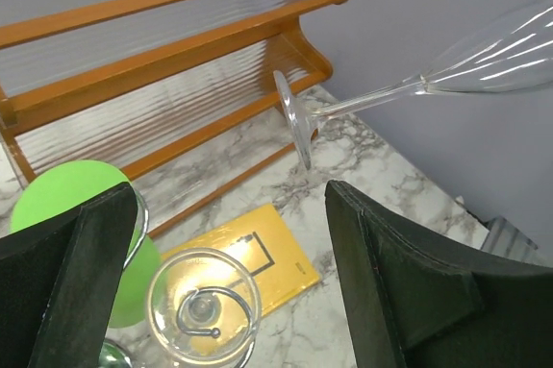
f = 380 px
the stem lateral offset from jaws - right: 10.9 centimetres
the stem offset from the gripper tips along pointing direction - 9.3 centimetres
